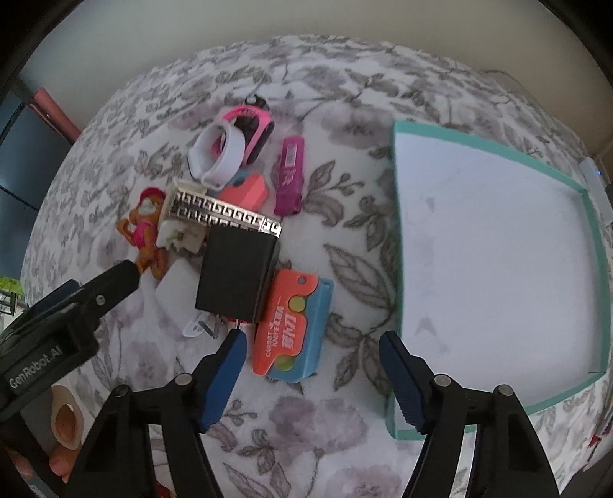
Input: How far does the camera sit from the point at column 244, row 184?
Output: around 0.169m
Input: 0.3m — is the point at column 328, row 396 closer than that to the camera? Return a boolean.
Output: true
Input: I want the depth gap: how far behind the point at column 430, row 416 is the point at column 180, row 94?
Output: around 0.209m
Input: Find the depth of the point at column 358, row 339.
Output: around 0.152m
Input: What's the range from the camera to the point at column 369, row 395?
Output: around 0.141m
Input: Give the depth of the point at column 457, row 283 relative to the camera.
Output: around 0.149m
